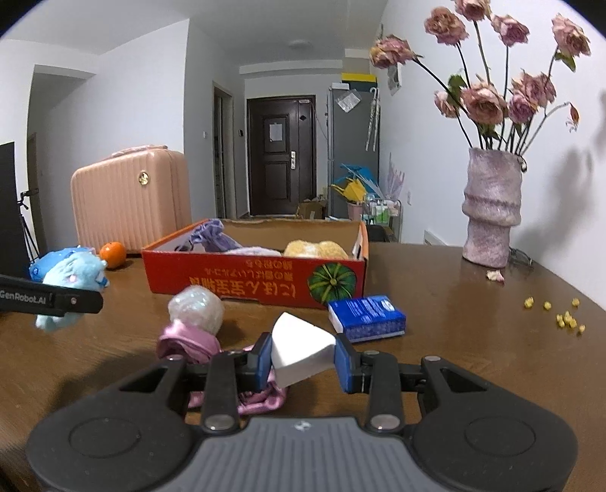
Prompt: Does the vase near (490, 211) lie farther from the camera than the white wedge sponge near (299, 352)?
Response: Yes

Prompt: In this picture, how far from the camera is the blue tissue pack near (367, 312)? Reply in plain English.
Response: Around 0.298m.

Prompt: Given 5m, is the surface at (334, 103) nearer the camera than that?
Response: Yes

